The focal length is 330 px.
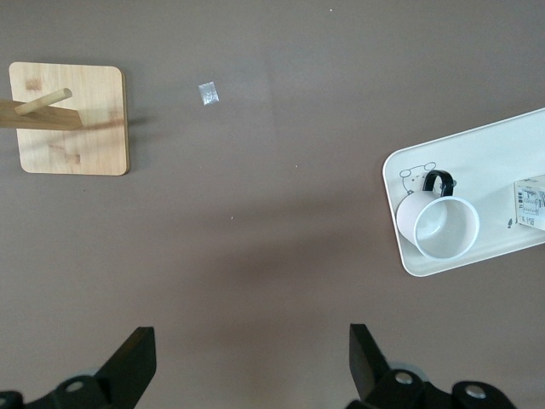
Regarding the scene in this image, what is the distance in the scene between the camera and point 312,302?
22.30 inches

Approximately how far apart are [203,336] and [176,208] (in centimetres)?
23.0

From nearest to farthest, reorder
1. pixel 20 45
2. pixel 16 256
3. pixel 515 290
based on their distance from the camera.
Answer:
pixel 20 45 < pixel 16 256 < pixel 515 290

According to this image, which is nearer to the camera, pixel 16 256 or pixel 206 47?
pixel 206 47

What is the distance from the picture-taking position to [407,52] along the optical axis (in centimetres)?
48.9

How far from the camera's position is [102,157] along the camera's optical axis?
502mm

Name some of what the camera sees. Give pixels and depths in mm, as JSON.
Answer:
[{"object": "small pale scrap", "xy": [207, 94], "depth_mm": 494}, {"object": "cup", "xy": [444, 225], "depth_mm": 535}]

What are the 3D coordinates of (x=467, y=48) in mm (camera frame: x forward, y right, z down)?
(489, 287, -239)

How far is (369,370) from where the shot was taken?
0.383 feet

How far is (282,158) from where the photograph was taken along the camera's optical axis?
1.693 feet

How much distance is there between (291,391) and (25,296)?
1.609ft

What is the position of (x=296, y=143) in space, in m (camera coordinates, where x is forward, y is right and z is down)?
(0.512, 0.033, -0.100)

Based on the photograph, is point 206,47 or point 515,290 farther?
point 515,290

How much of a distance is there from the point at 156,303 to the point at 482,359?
1.948 ft

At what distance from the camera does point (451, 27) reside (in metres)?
0.483

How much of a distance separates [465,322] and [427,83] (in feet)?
1.363

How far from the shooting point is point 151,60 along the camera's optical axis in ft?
1.582

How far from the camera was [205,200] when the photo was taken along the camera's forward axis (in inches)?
20.75
